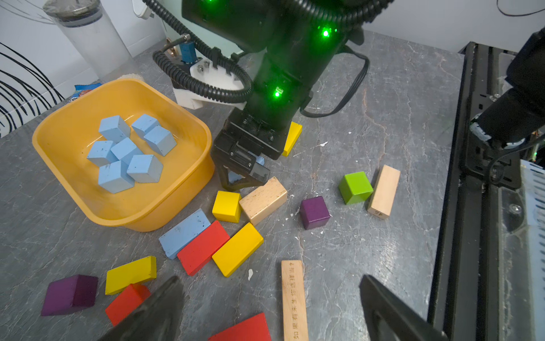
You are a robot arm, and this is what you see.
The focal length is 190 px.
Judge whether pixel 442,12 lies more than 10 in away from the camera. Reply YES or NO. YES
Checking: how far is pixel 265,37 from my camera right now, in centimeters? 14.1 cm.
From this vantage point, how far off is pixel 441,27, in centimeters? Roughly 48.0 cm.
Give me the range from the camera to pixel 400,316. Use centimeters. Estimated at 6.6 cm.
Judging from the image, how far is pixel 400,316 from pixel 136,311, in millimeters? approx 94 mm
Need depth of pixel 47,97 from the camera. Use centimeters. It's 41.4 cm away.
